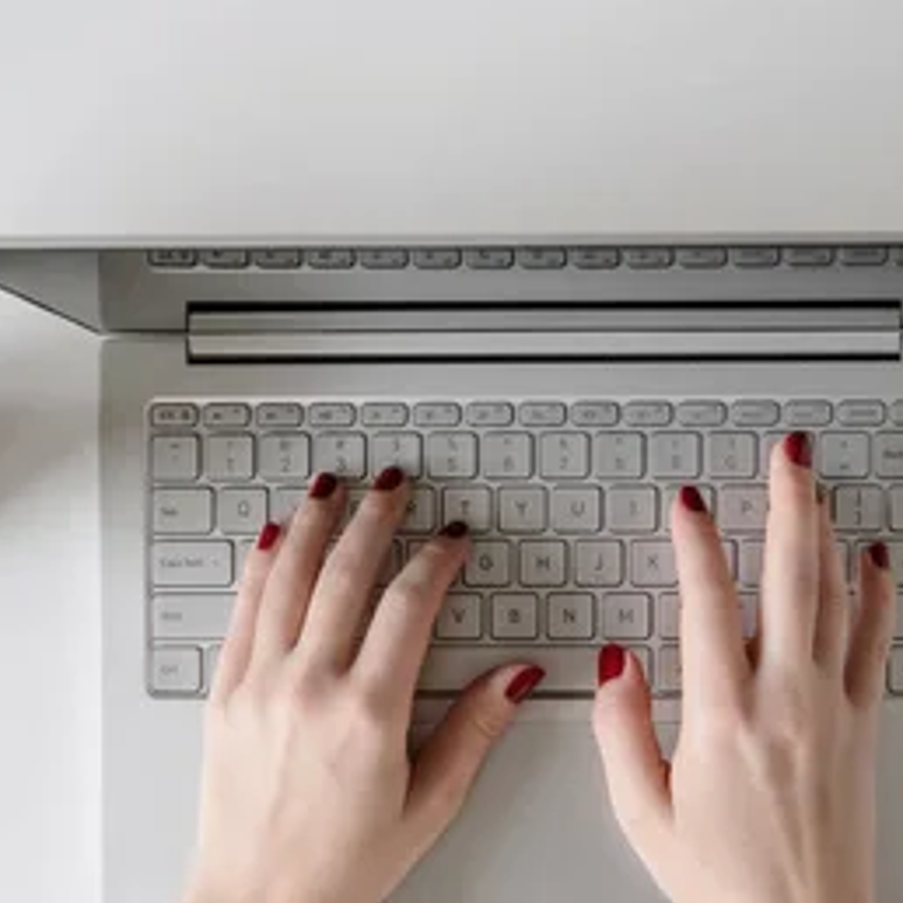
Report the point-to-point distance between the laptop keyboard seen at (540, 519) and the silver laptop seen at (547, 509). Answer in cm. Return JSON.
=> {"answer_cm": 0.4}
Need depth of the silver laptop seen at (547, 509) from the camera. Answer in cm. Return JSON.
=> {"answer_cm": 62.6}
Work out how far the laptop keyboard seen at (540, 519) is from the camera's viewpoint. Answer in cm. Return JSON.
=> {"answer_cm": 62.6}
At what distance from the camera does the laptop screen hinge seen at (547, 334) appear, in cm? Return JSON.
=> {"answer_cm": 61.7}
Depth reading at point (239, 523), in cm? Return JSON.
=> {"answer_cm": 63.1}
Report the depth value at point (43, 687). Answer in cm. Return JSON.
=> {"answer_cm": 64.7}
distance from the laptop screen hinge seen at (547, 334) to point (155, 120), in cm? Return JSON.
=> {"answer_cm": 16.0}
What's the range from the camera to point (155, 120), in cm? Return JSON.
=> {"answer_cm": 64.5}
